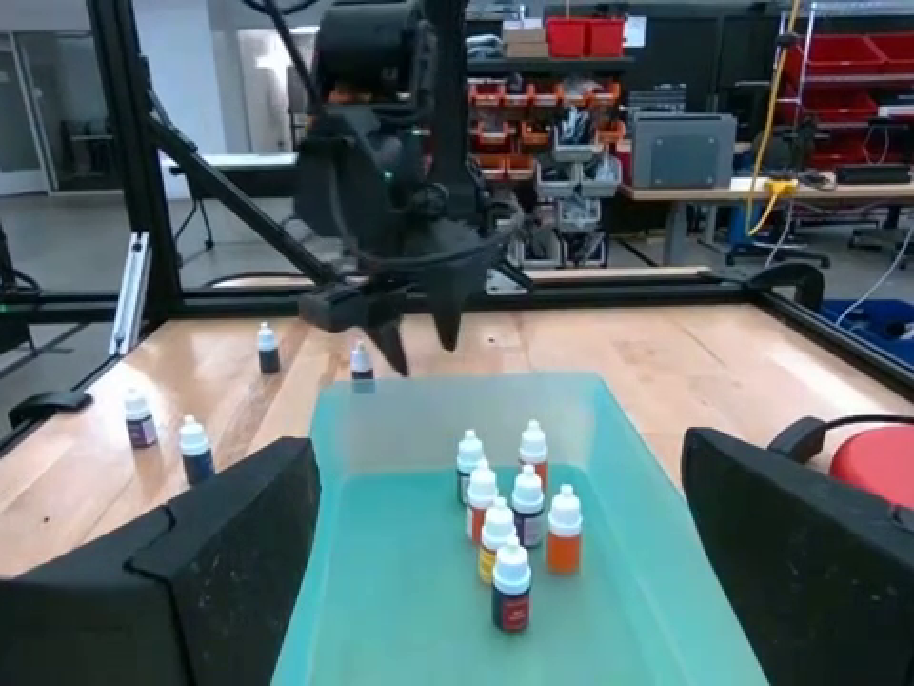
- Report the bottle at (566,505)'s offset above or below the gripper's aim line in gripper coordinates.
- 13.5cm down
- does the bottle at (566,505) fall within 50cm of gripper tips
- yes
